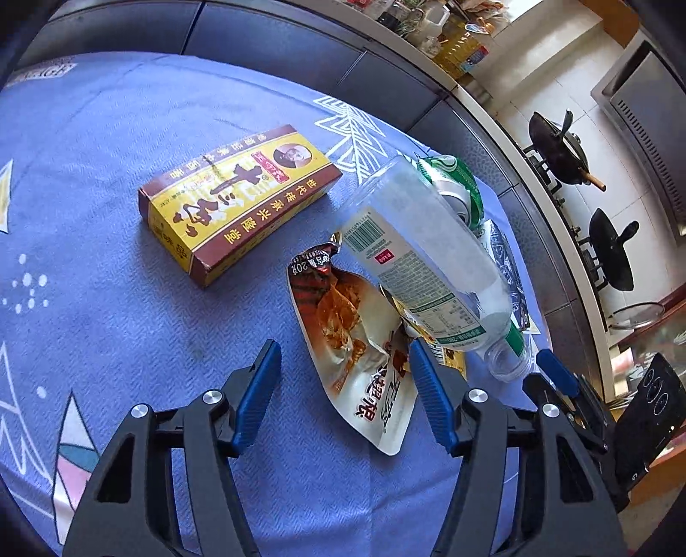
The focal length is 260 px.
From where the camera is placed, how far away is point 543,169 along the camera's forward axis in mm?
687

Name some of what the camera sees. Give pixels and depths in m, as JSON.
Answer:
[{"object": "torn snack pouch", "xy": [356, 343], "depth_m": 0.137}, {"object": "yellow-and-brown box", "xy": [236, 202], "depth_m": 0.120}]

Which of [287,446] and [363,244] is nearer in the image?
[287,446]

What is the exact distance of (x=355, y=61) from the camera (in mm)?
470

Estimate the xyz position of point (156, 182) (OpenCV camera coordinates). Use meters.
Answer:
(-0.092, -0.048, 0.099)

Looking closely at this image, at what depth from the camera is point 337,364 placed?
12.4cm

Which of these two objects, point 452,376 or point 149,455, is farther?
point 452,376

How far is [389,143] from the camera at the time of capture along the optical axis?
308 millimetres

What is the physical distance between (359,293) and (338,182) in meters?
0.106

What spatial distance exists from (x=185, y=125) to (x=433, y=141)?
32.54 inches

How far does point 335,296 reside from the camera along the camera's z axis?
0.125m

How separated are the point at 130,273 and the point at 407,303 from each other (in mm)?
163

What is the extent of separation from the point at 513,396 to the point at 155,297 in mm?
350

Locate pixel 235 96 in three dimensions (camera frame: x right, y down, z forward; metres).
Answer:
(-0.105, -0.178, 0.192)

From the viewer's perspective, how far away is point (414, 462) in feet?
0.477

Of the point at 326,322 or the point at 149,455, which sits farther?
the point at 326,322

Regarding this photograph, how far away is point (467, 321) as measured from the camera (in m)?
0.155

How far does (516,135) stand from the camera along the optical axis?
3.057 ft
